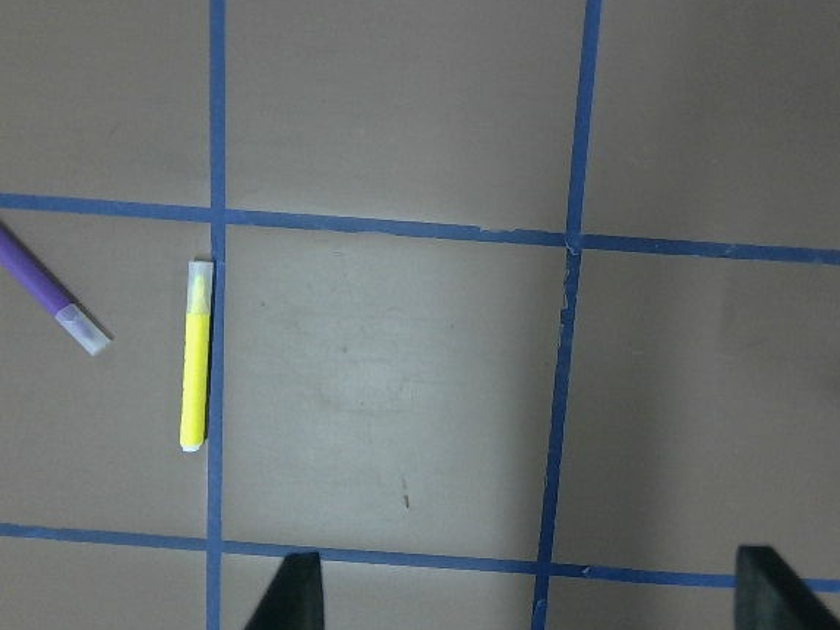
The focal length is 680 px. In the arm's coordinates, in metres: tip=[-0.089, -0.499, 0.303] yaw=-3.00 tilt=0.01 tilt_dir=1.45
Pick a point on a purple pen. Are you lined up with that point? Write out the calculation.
Purple pen: at (18, 260)
Spot straight below the gripper: (494, 348)
Error right in the picture ≈ -0.321 m
Error up in the picture ≈ 0.067 m
Picture right, in the arm's axes = (cos(yaw), sin(yaw)) = (cos(-3.00), sin(-3.00)) = (-0.990, -0.141)
Picture up, in the arm's axes = (-sin(yaw), cos(yaw)) = (0.141, -0.990)
Move = error right × picture right + error up × picture up = -0.321 × (-0.990, -0.141) + 0.067 × (0.141, -0.990) = (0.327, -0.021) m
Target = tip + move = (-0.089, -0.499) + (0.327, -0.021) = (0.238, -0.520) m
Length of the move = √(0.327² + (-0.021)²) = 0.328 m
Lined up (within 0.02 m)? 0.328 ≥ 0.02, so no
